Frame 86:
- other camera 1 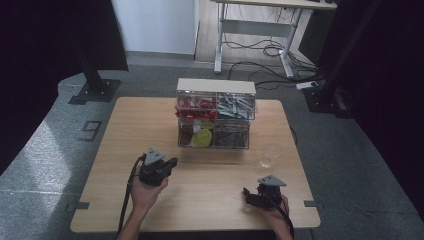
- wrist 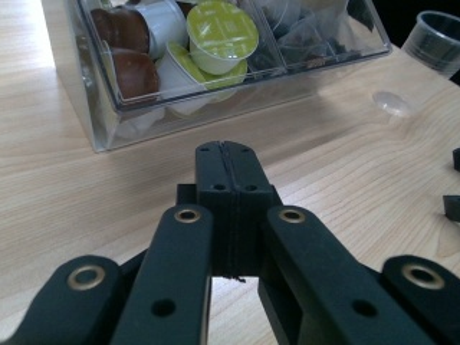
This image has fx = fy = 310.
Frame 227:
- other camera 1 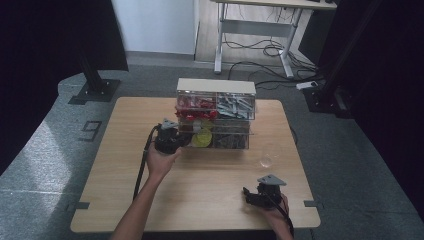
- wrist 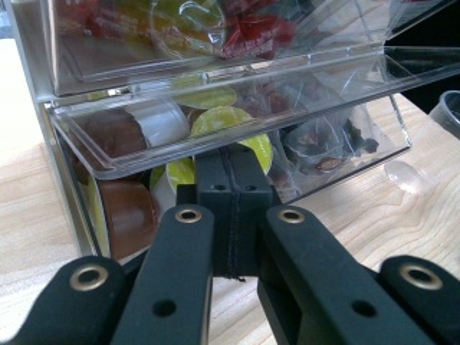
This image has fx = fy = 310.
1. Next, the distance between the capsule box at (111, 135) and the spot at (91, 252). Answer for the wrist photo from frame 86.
82 millimeters
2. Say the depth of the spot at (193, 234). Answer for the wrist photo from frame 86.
70 millimeters
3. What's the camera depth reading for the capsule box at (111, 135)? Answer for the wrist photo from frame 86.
218 millimeters
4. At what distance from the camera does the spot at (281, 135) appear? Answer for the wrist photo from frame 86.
310 millimeters
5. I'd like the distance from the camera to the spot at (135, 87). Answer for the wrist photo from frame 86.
186 millimeters
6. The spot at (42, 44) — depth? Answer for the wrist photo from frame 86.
317 millimeters
